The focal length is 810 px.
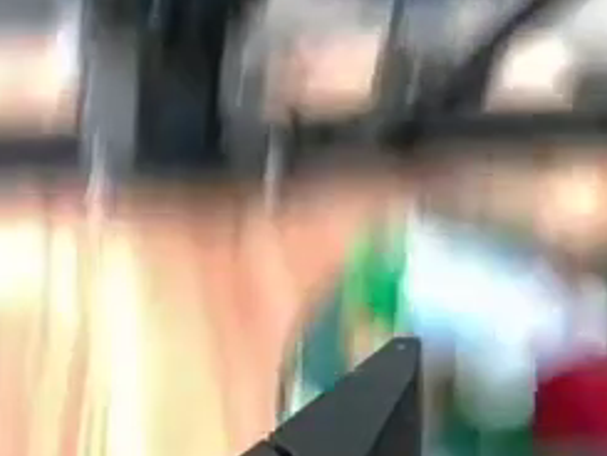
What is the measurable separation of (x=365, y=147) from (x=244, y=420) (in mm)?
250

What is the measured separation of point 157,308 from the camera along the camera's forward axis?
455 millimetres

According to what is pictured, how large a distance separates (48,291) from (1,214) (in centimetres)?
8.1

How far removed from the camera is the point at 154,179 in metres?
0.556

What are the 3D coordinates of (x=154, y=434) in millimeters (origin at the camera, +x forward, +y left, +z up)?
(385, 66, -95)

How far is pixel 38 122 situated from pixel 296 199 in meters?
0.180

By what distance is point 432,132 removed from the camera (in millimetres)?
598

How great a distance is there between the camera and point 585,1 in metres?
0.533

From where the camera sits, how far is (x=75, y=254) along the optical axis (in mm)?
490

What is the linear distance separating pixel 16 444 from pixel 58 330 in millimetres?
73

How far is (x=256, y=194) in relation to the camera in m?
0.549

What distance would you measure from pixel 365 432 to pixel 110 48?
0.468 metres

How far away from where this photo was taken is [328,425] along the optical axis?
0.266ft

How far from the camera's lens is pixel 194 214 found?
1.732ft

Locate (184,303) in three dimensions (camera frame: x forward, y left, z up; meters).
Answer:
(0.459, 0.062, -0.042)

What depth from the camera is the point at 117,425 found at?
1.276 ft

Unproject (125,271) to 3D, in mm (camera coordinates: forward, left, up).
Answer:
(479, 97, -25)

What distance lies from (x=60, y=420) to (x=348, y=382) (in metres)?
0.328
